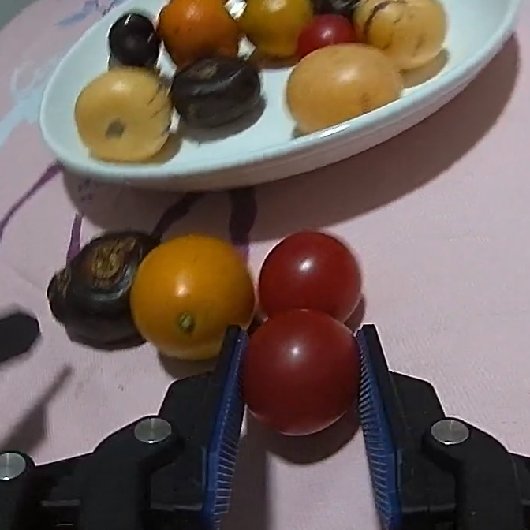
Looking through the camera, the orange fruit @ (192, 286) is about 126 mm away.
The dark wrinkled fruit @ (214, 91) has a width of 39 mm.
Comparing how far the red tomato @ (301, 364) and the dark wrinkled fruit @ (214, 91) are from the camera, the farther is the dark wrinkled fruit.
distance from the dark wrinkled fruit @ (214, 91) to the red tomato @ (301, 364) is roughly 130 mm
